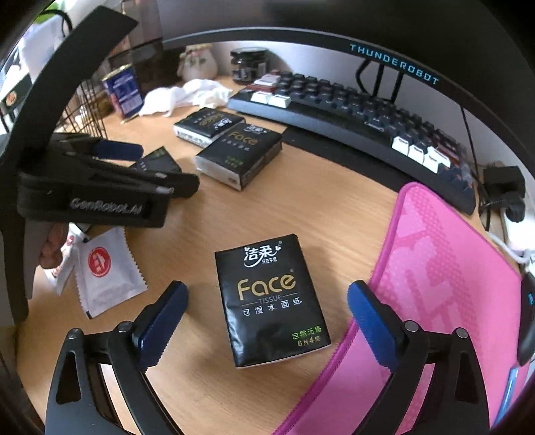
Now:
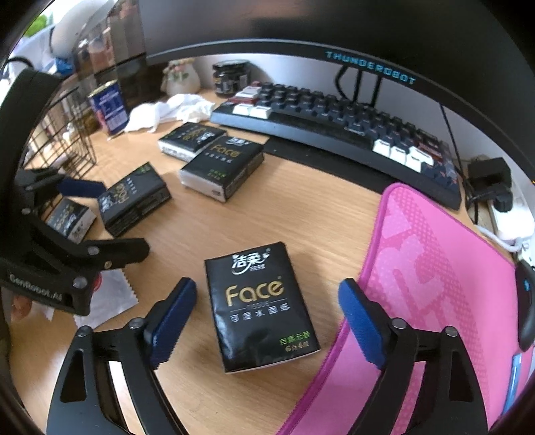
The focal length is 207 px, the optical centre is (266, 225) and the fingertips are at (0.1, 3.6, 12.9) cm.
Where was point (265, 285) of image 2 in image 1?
[277, 279]
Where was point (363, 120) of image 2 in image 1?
[383, 116]
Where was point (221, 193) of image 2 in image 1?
[237, 181]
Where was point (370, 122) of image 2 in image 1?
[390, 118]
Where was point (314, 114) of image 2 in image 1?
[334, 106]
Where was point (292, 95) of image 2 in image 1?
[312, 86]
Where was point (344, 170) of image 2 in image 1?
[362, 166]
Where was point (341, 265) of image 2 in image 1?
[354, 261]
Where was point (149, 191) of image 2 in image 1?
[164, 176]
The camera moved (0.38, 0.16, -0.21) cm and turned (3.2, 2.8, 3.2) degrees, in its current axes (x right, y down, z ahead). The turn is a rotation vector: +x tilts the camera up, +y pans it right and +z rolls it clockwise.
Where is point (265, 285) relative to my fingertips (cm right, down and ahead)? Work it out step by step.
Same point in image 1: (277, 279)
Lens distortion: small
Corrected for the turn = (277, 279) rotated by (-3.2, -2.8, -3.2) degrees = (270, 291)
Disparity in y = 291 - 285 = 6 px, too small to triangulate
Depth ~ 9.8 cm
Right of the camera ~ -0.1 cm
Down from the camera ~ 3.0 cm
From the fingertips = (right, down, depth) - fingertips = (-0.1, 3.0, 9.8) - (0.1, 3.6, 12.9) = (-0.2, -0.6, -3.1) cm
Between the fingers? maybe
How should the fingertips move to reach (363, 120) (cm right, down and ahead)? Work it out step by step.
Same point in image 1: (383, 116)
Lens distortion: too large to triangulate
Depth ~ 19.5 cm
Right of the camera ~ 11.1 cm
Down from the camera ~ -11.9 cm
From the fingertips = (right, down, depth) - fingertips = (11.1, -11.9, 19.5) - (0.1, 3.6, 12.9) = (11.0, -15.5, 6.6) cm
Between the fingers? no
